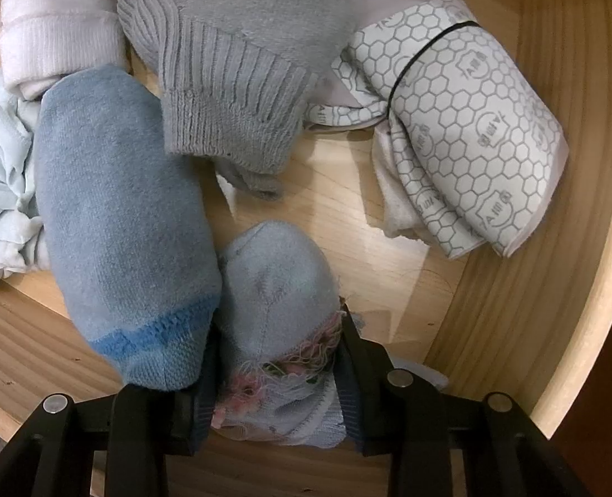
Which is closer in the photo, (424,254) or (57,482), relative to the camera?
(57,482)

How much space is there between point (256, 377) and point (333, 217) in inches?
3.56

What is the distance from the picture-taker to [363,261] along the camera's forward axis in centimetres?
16.4

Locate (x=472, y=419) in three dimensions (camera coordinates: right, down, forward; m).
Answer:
(0.041, 0.042, 0.068)

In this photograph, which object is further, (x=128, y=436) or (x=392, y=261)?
(x=392, y=261)

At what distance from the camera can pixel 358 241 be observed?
0.530ft

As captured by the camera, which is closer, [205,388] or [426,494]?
[426,494]

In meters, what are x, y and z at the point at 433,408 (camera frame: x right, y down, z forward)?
(0.029, 0.036, 0.067)

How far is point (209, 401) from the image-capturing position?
7.6cm

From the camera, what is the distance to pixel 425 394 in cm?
7.2

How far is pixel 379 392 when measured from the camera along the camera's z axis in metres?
0.076

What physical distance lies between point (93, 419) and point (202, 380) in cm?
2.9

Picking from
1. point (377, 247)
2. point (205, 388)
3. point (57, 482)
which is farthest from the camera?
point (377, 247)

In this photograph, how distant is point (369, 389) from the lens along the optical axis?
0.076m

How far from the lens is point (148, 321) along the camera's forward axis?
6.4 cm

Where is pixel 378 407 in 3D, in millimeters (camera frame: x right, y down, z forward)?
(18, 37, 72)

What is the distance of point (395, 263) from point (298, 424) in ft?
0.300

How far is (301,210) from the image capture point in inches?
6.14

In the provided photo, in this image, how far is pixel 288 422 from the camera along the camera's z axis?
0.104 meters

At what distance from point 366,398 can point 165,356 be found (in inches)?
1.80

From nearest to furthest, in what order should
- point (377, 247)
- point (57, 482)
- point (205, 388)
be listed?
1. point (57, 482)
2. point (205, 388)
3. point (377, 247)

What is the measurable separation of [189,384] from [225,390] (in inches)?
0.70
